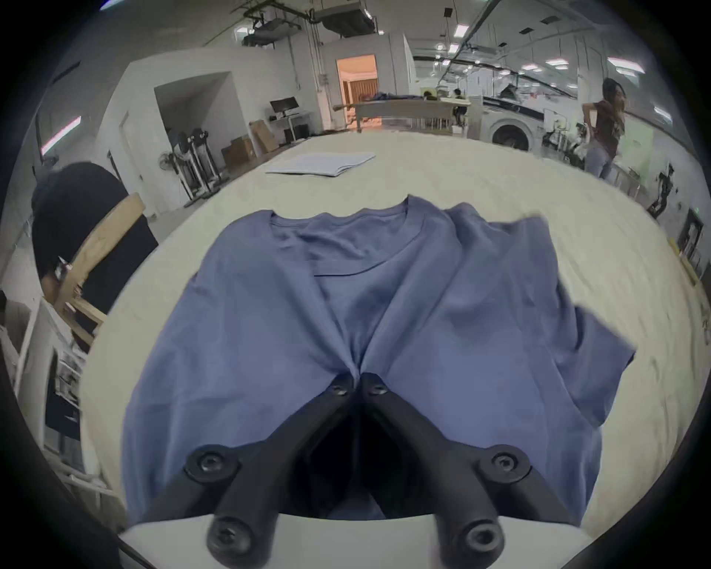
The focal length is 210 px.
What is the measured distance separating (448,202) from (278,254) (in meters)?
0.218

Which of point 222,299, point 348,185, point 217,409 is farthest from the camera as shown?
point 348,185

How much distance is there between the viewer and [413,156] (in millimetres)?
401

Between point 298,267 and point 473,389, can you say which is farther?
point 298,267

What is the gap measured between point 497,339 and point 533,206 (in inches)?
9.95

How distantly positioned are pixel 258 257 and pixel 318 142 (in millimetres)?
675

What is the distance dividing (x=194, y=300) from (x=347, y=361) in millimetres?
182

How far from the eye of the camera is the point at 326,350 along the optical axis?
149 mm

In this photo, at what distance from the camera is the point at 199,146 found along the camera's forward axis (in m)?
2.412

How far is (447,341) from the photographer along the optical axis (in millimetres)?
143

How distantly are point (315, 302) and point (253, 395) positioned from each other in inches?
3.59

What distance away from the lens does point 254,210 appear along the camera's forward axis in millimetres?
293

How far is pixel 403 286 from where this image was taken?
0.550ft

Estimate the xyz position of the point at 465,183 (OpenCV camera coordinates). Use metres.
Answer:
(0.178, -0.164, 0.286)

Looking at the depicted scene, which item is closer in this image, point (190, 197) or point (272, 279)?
point (272, 279)

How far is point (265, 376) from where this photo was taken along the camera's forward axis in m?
0.143

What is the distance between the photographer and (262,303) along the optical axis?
0.178 metres

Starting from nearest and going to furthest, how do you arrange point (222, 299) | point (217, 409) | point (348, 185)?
point (217, 409), point (222, 299), point (348, 185)

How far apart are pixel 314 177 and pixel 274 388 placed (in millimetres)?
338

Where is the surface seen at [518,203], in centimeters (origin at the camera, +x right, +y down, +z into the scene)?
(24.8, -12.4, 24.1)

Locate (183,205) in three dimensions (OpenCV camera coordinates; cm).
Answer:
(-287.3, -132.4, 255.3)

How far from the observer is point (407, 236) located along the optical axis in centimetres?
20.4
